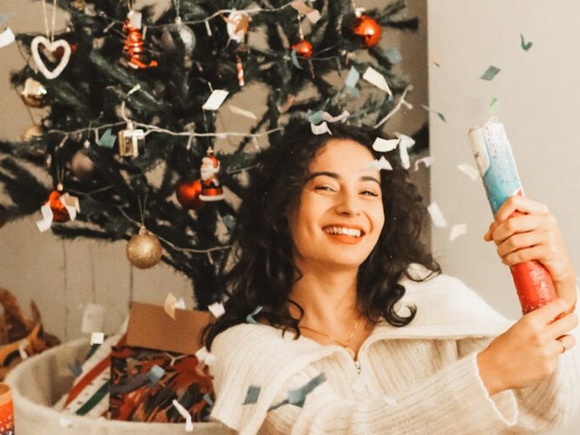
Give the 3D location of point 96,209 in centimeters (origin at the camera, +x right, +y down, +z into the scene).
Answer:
(-39, -2, 195)

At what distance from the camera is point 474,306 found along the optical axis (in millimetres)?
1590

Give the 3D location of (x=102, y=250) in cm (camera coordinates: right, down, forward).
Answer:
(-59, 10, 305)

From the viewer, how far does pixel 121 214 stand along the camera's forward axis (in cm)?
198

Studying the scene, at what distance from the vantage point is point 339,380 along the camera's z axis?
1.53 metres

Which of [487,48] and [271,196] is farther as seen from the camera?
[487,48]

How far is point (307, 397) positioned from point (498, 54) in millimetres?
932

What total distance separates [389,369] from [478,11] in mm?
840

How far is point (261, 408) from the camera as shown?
4.68 ft

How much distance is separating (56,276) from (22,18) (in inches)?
33.2

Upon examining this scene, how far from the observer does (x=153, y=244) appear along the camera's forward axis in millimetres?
1912

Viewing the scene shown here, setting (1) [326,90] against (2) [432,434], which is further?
(1) [326,90]

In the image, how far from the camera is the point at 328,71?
198 centimetres

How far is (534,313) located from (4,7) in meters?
2.41

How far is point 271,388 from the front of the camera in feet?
4.70

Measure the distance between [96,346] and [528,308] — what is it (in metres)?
1.23

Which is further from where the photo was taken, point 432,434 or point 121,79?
point 121,79

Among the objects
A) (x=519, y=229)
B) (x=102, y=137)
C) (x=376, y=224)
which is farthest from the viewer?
(x=102, y=137)

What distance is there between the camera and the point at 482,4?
6.61 feet

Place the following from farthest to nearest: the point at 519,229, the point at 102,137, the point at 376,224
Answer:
the point at 102,137, the point at 376,224, the point at 519,229

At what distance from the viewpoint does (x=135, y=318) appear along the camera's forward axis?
204 cm

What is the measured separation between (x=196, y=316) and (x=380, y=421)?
78 centimetres

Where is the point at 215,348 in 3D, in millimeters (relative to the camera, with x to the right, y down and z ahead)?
(-120, 213, 1581)
